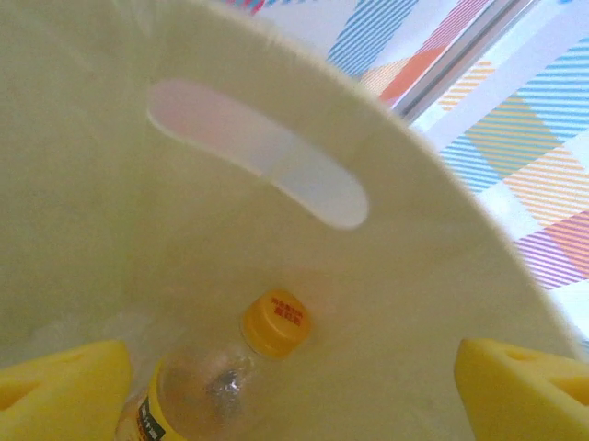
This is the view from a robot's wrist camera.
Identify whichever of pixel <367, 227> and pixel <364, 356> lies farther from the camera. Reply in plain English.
The farther one is pixel <364, 356>.
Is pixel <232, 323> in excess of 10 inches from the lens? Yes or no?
no
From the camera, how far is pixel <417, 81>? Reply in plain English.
Somewhere near 20.0 inches.
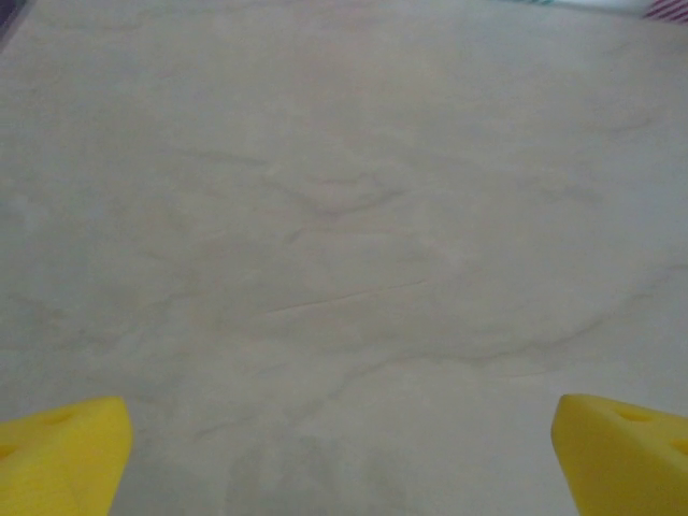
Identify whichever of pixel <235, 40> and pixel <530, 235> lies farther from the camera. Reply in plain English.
The farther one is pixel <235, 40>.
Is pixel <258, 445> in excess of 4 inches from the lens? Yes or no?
yes
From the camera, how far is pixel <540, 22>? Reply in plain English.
Somewhere near 15.2 inches.
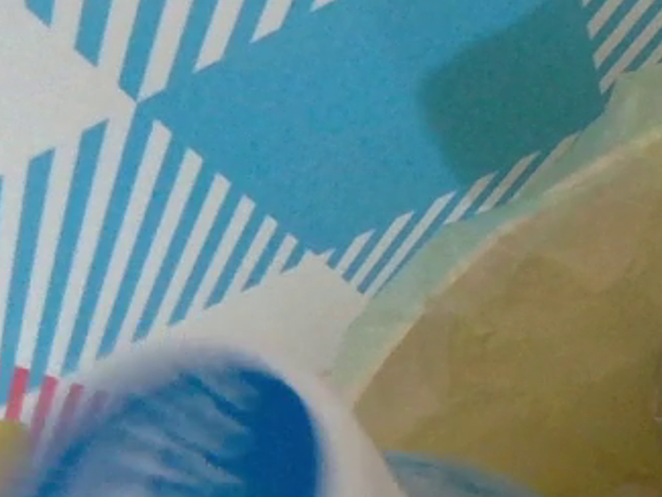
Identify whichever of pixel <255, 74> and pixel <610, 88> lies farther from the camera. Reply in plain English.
The farther one is pixel <610, 88>.
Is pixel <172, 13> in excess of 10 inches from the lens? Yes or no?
no
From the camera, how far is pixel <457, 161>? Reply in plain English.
Somewhere near 7.9 inches.
